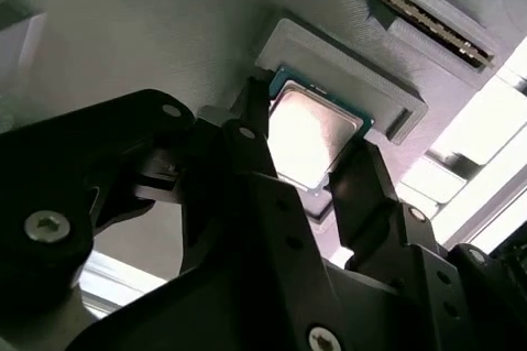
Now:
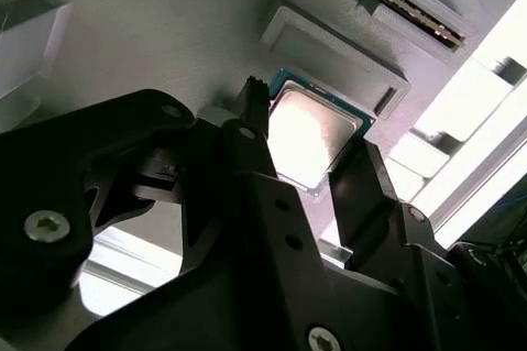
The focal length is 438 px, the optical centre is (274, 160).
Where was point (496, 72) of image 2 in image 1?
[520, 88]
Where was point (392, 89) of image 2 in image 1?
[407, 111]
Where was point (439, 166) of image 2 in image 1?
[455, 191]
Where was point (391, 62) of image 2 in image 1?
[405, 79]
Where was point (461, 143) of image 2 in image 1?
[480, 167]
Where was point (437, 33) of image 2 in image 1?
[462, 51]
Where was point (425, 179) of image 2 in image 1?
[439, 205]
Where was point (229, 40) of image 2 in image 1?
[224, 54]
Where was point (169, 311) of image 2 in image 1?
on the gripper
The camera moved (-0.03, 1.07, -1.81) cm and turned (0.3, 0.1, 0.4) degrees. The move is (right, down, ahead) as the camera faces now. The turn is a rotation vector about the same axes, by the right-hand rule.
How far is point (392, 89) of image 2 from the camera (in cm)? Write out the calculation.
Match in image 1: (407, 111)
Lens distortion: small
With the camera's turn undone = (407, 111) rotated by (-0.3, -0.1, -0.4) degrees = (406, 112)
Parallax in y = 112 − 89 = 23 px
Pixels from centre = 112 − 160 = -48 px
Depth = (focal length × move down − pixels from centre × move ahead) ÷ parallax = (438 × 1.07 − (-48) × (-1.81)) ÷ 23 = (468.66 − 86.88) ÷ 23 = 381.78 ÷ 23 = 16.6 cm
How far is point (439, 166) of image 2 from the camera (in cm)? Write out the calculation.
Match in image 1: (455, 191)
Lens distortion: small
With the camera's turn undone = (455, 191) rotated by (-0.3, -0.1, -0.4) degrees = (454, 192)
Parallax in y = 192 − 166 = 26 px
Pixels from centre = 192 − 160 = 32 px
Depth = (focal length × move down − pixels from centre × move ahead) ÷ parallax = (438 × 1.07 − 32 × (-1.81)) ÷ 26 = (468.66 − (-57.92)) ÷ 26 = 526.58 ÷ 26 = 20.3 cm
